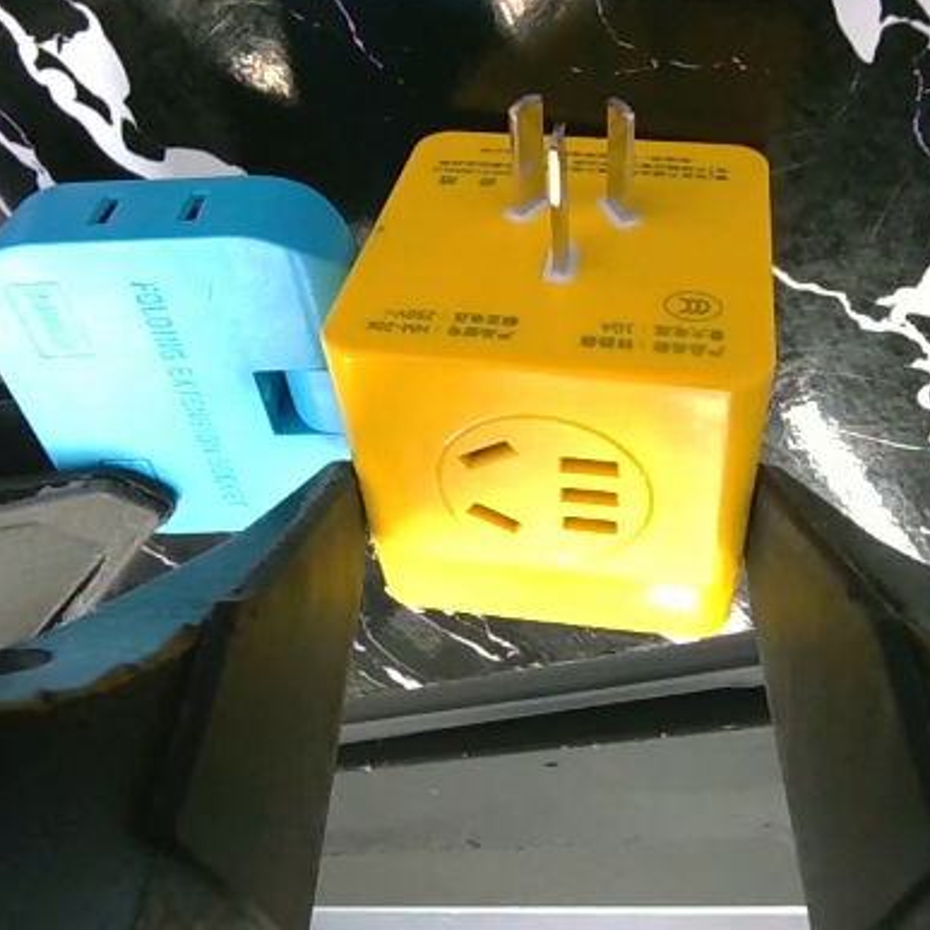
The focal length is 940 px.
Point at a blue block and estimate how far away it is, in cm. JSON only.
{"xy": [150, 316], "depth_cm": 13.9}
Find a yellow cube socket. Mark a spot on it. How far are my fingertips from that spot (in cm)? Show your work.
Where the fingertips would meet: pixel (555, 486), depth ≈ 14.9 cm
Yellow cube socket: pixel (549, 340), depth ≈ 11.8 cm
Forward = object depth - fingertip depth = 11.8 - 14.9 = -3.1 cm
Right of the fingertips ≈ 0.0 cm
Down from the fingertips ≈ -2.2 cm
Total distance = sqrt(forward^2 + right^2 + down^2) = sqrt((-3.1)^2 + 0.0^2 + (-2.2)^2) = 3.8 cm
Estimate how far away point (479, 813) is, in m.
0.366
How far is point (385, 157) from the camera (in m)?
0.176
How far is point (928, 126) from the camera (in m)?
0.150
